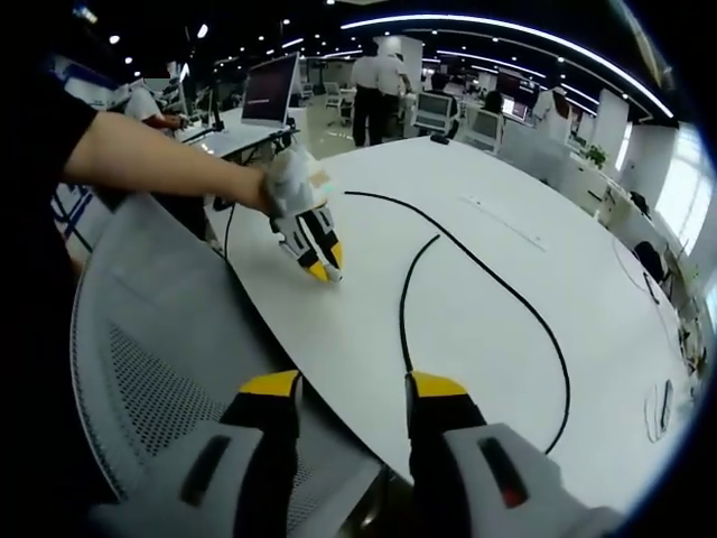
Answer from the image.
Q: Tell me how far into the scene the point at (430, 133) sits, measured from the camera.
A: approx. 257.9 cm
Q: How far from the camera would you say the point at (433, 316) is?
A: approx. 33.8 cm
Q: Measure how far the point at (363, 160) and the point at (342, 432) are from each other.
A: approx. 76.6 cm
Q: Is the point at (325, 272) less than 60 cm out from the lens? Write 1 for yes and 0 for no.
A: 1
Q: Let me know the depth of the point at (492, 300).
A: approx. 35.6 cm
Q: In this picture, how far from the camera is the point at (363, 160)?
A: approx. 74.5 cm
